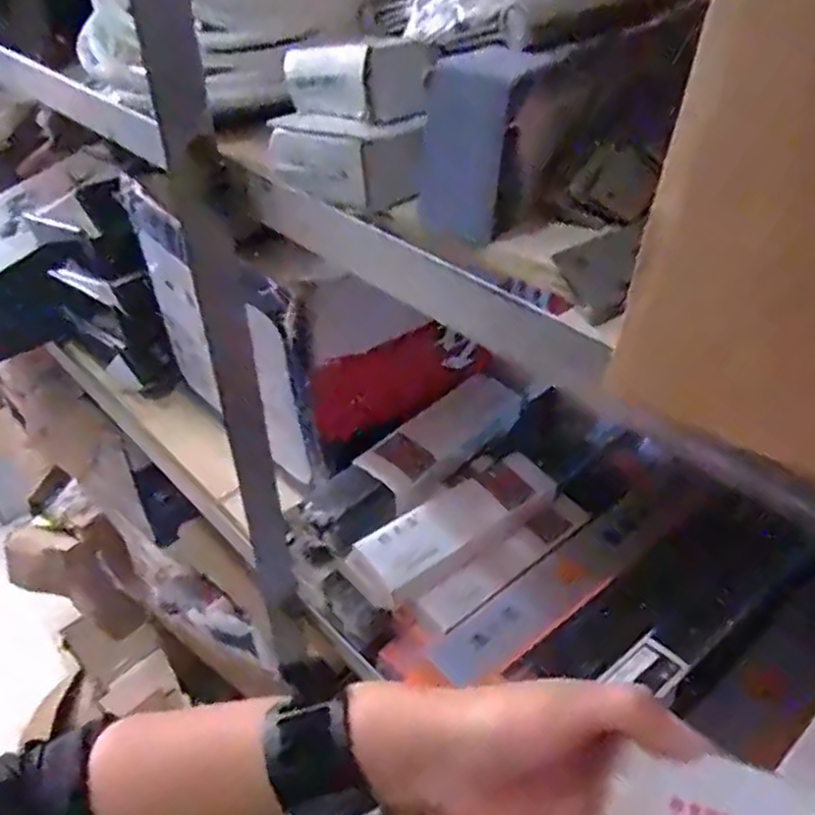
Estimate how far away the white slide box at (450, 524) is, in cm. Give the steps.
Edge pixels: (357, 588), (544, 472)
Physical size ~ 15.2 cm
Size in the image = sqrt((544 - 357)**2 + (588 - 472)**2) = 220 px
Focal length ~ 750 px
Distance = focal length * physical size / size in the image = 750 * 15.2 / 220 = 51.8 cm
